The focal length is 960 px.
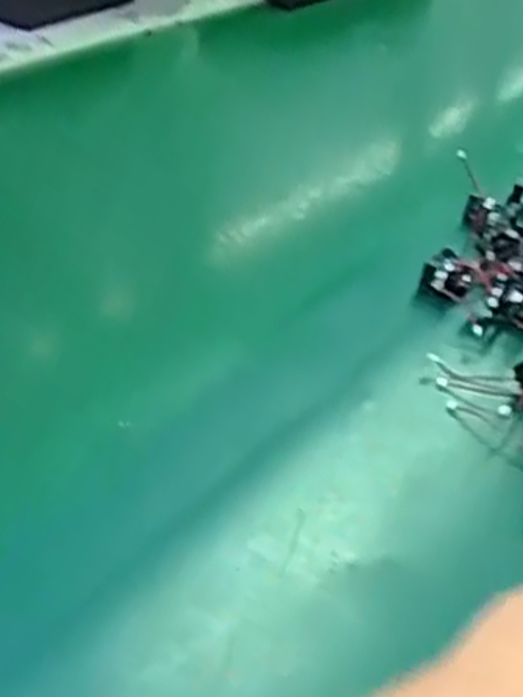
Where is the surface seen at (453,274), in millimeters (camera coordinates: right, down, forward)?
(117, -45, 590)

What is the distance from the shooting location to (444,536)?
0.434 m

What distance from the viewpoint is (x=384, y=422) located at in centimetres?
49.3

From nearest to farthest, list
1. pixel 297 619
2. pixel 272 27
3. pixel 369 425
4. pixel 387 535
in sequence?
pixel 297 619
pixel 387 535
pixel 369 425
pixel 272 27

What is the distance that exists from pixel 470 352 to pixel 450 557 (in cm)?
16.8

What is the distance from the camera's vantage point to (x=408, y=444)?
0.482 meters

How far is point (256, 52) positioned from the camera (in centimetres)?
120.1

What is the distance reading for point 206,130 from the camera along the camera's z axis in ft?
3.899

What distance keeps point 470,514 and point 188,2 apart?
81.7 centimetres

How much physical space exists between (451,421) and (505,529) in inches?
3.08

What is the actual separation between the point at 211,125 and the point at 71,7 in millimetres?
238

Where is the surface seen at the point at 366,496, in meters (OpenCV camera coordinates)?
(0.048, 0.069, 0.445)

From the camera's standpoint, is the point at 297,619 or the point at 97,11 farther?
the point at 97,11

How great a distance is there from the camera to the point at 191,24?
1.115 m

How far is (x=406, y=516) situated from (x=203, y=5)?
83.2 cm

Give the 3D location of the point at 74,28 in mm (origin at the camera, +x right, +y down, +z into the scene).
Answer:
(-201, -342, 1040)

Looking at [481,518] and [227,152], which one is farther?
[227,152]

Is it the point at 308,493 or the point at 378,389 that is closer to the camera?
the point at 308,493

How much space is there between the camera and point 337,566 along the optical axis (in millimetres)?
411

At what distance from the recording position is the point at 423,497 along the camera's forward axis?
1.482 ft

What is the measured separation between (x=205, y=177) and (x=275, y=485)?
822 mm

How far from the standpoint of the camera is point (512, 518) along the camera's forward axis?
0.454 meters

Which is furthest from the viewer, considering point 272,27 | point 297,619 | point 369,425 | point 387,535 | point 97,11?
point 272,27
